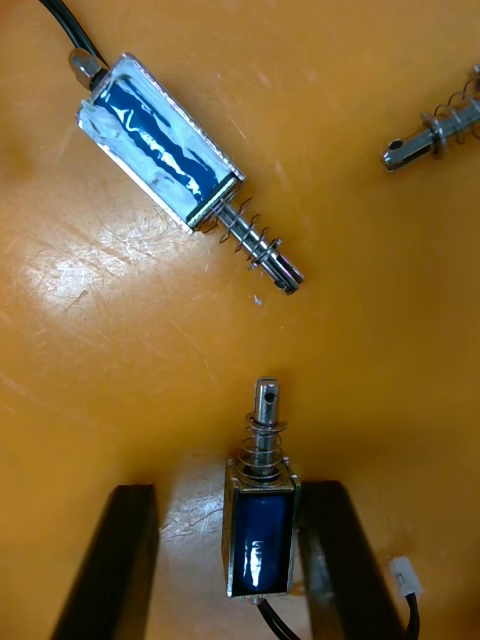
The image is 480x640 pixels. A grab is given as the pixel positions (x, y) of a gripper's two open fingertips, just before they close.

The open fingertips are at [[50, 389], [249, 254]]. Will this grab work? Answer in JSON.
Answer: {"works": false, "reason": "finger_hits_object"}

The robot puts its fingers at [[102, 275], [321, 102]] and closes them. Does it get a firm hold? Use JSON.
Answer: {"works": true}

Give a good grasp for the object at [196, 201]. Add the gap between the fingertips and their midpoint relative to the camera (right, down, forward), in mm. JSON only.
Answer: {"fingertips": [[148, 259], [277, 124]], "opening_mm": 38, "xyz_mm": [-4, -24, 82]}

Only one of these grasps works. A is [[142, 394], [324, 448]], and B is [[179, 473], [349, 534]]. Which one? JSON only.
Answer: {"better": "B", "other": "slips"}

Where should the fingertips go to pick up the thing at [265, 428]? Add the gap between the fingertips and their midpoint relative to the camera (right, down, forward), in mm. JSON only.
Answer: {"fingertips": [[184, 481], [348, 489]], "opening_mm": 41, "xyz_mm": [9, 44, 97]}

